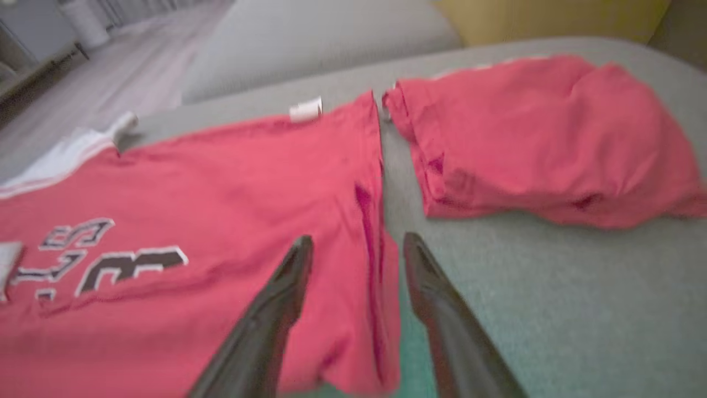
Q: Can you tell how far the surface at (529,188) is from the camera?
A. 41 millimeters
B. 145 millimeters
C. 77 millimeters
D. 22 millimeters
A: B
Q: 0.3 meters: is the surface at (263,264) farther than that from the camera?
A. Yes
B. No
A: B
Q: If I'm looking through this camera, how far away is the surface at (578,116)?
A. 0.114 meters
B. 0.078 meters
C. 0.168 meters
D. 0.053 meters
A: C
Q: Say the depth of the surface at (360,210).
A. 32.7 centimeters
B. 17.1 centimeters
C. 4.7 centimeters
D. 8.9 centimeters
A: B
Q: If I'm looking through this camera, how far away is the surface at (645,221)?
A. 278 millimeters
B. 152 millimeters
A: B
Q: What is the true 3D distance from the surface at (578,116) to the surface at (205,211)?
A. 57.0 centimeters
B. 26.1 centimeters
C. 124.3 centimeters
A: B
